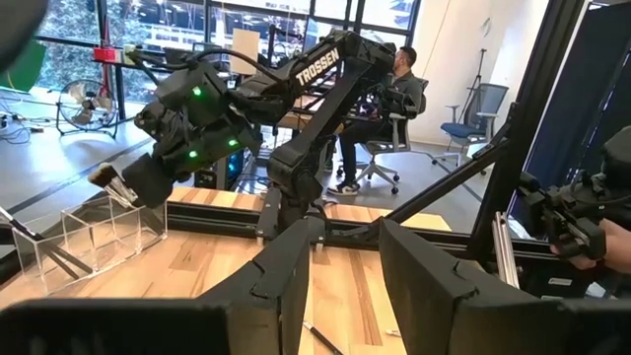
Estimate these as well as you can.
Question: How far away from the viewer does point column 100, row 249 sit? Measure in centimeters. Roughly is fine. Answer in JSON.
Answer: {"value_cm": 44}

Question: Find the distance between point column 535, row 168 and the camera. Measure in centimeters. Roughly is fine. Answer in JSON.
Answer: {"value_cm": 254}

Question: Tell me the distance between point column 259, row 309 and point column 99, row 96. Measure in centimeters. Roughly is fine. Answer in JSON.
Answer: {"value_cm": 446}

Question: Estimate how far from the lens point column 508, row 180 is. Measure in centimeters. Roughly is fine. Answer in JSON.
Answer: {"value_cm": 55}

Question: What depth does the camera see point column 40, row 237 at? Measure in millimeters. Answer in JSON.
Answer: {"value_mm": 397}

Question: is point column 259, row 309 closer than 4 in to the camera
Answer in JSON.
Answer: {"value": true}

